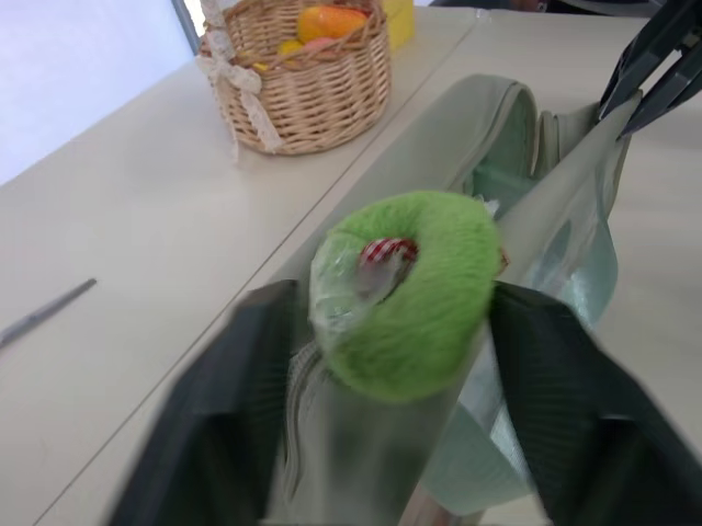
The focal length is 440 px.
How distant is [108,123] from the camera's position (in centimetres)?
57.9

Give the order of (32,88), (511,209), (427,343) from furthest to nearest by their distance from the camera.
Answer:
(32,88), (511,209), (427,343)

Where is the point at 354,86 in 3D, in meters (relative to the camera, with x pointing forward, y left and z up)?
(0.408, -0.003, 0.170)

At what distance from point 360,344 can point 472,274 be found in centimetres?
2.8

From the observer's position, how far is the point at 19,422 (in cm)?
29.0

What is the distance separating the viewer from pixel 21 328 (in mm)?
345

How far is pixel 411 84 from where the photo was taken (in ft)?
1.695

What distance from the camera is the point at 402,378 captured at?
0.284 ft

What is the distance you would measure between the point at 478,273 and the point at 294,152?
1.229ft

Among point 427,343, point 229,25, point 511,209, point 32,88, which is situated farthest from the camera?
point 32,88

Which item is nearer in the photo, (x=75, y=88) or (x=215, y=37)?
(x=215, y=37)

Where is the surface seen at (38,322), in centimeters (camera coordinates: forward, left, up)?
(34.8, 25.6, -4.8)

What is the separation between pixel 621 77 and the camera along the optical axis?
0.183m

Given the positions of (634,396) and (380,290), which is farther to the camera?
(380,290)

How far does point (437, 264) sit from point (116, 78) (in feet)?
2.817

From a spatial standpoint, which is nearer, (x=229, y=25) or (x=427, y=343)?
(x=427, y=343)

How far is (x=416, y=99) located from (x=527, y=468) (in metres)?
0.474

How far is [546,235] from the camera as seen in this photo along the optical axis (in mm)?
130

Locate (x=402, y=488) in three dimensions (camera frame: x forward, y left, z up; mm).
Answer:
(95, -11, -50)

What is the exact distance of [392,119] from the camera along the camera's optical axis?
467 mm

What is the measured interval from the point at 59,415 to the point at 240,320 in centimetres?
28.9

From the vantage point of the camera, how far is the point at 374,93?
1.436 feet

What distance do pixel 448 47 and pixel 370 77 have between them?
224 millimetres
